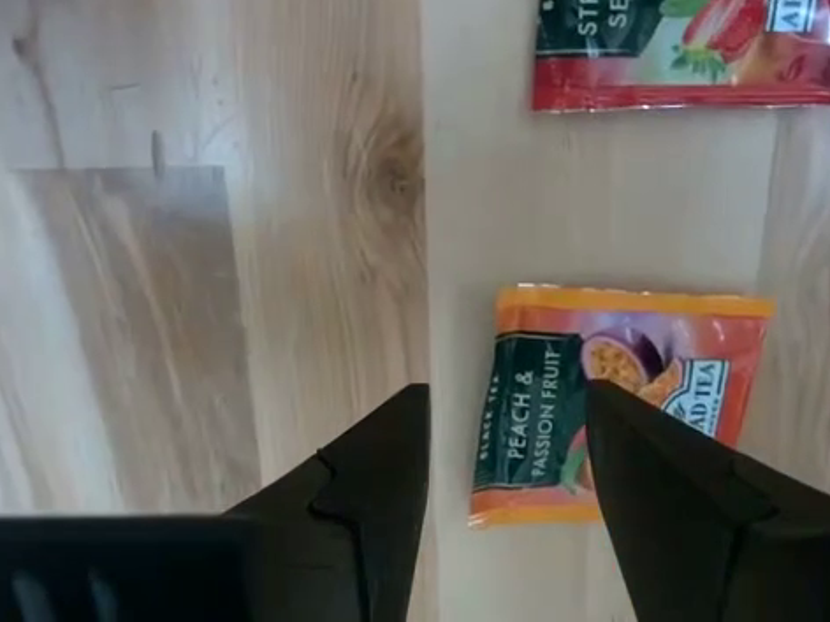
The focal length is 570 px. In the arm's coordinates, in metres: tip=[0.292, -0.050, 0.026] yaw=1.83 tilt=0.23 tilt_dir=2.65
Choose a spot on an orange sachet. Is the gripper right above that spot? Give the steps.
Orange sachet: at (549, 397)
Going straight down, the gripper lands at: (481, 363)
Offset right in the image ≈ 0.017 m
Offset up in the image ≈ -0.009 m
Image right, in the arm's axes = (cos(yaw), sin(yaw)) = (cos(1.83), sin(1.83)) = (-0.256, 0.967)
Image up, in the arm's axes = (-sin(yaw), cos(yaw)) = (-0.967, -0.256)
Move = offset right * image right + offset up * image up = 0.017 * (-0.256, 0.967) + (-0.009) * (-0.967, -0.256) = (0.004, 0.019) m
Goal = tip + move = (0.292, -0.050) + (0.004, 0.019) = (0.296, -0.031) m
Length of the move = sqrt(0.004^2 + 0.019^2) = 0.019 m
Lined up (within 0.02 m)? 0.019 < 0.02, so yes
